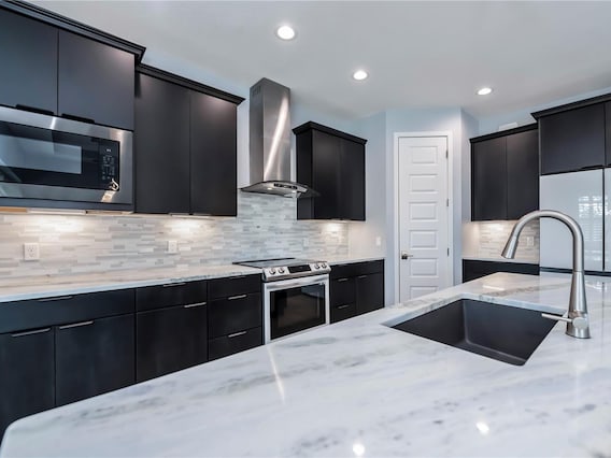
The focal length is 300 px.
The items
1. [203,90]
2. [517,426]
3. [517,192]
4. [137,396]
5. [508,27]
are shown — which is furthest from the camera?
[517,192]

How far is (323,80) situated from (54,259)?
271cm

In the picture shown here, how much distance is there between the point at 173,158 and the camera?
249 cm

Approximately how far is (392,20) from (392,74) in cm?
79

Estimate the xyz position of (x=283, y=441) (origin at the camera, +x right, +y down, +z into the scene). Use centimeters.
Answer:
(-3, 34, 49)

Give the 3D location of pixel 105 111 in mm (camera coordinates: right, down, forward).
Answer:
(-1324, -785, 2081)

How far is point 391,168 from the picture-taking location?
12.4 ft

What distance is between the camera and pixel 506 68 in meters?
2.73

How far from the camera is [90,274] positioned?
230 cm

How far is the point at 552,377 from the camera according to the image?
26.9 inches

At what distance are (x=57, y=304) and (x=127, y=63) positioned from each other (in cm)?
162

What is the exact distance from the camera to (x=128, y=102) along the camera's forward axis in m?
2.17

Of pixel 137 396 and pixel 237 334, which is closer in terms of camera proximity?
pixel 137 396

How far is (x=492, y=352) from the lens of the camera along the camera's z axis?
1426 millimetres

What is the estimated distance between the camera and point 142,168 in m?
2.32

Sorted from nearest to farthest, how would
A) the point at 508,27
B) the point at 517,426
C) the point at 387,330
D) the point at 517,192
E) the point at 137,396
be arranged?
the point at 517,426, the point at 137,396, the point at 387,330, the point at 508,27, the point at 517,192

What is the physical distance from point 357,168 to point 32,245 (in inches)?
128

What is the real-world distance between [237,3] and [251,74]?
0.94 meters

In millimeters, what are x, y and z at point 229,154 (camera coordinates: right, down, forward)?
(-693, -690, 2833)

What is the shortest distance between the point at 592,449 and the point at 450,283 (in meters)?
3.42

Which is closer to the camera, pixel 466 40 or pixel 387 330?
pixel 387 330

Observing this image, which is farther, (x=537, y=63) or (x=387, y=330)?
(x=537, y=63)

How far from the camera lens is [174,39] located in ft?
7.97
